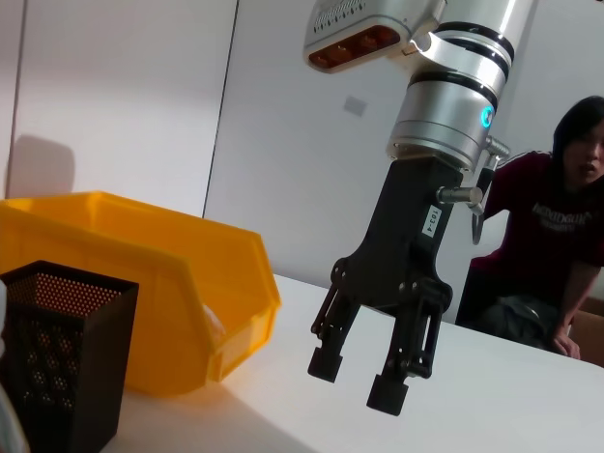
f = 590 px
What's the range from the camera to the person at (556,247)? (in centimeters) 169.0 centimeters
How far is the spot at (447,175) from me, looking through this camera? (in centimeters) 36.6 centimeters
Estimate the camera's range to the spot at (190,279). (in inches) 16.7 inches
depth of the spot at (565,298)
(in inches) 68.1 inches
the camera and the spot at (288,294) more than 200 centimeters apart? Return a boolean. false
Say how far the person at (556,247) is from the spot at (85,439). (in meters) 1.585 meters
